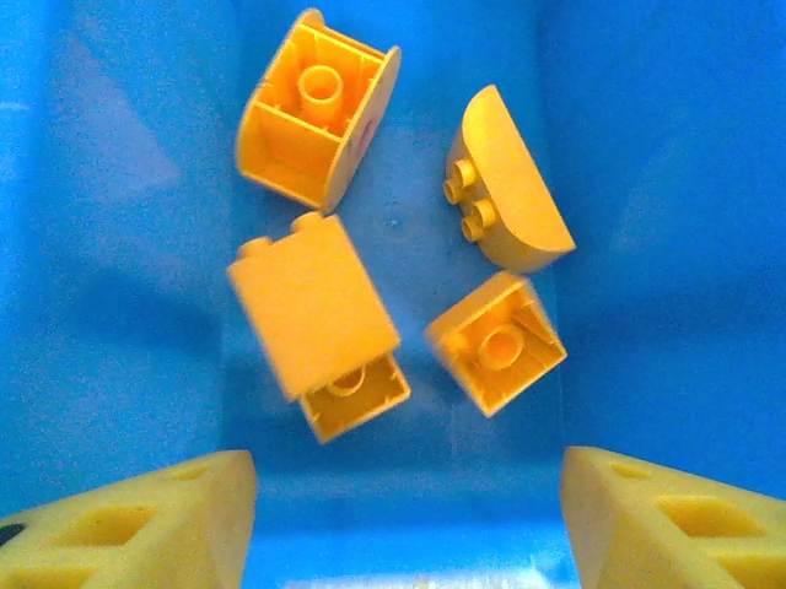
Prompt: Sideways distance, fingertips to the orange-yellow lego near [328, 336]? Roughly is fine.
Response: That's 2 centimeters left.

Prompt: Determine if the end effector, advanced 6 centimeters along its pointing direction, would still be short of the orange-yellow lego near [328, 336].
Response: No

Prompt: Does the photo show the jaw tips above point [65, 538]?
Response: Yes.

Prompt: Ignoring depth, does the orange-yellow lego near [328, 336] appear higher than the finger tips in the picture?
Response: Yes.

